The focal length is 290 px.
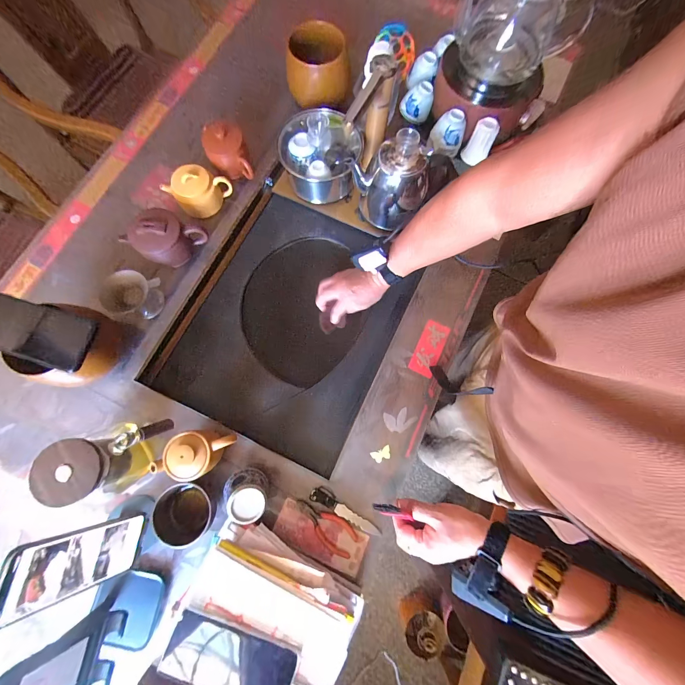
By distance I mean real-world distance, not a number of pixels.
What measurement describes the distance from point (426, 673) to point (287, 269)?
1.563m

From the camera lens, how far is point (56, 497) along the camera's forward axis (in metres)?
0.373

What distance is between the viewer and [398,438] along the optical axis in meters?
0.523

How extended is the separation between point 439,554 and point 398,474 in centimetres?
14.5

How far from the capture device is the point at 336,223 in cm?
63.9

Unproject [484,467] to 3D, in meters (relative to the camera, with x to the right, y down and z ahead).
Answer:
(0.249, 0.218, 0.512)

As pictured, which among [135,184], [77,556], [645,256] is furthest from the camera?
[135,184]

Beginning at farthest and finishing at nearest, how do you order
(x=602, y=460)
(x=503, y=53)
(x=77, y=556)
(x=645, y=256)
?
(x=503, y=53) → (x=77, y=556) → (x=602, y=460) → (x=645, y=256)

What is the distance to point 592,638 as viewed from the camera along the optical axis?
0.923 ft

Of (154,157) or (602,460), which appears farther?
(154,157)

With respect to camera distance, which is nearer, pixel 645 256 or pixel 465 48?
pixel 645 256

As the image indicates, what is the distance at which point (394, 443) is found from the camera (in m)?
0.521

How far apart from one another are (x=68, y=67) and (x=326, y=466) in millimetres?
1714

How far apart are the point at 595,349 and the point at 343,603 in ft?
1.464

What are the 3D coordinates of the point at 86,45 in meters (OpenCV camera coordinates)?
(-0.941, -1.092, 1.079)

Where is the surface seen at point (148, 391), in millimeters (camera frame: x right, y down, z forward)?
(-359, 91, 543)

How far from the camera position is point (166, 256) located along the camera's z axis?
1.744 ft

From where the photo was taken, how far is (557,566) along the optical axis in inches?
12.65

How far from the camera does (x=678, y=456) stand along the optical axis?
0.563ft

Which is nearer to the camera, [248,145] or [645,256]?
[645,256]

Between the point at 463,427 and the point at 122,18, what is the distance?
190.0 centimetres

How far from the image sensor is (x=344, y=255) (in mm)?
643

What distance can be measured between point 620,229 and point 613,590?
36.4 centimetres
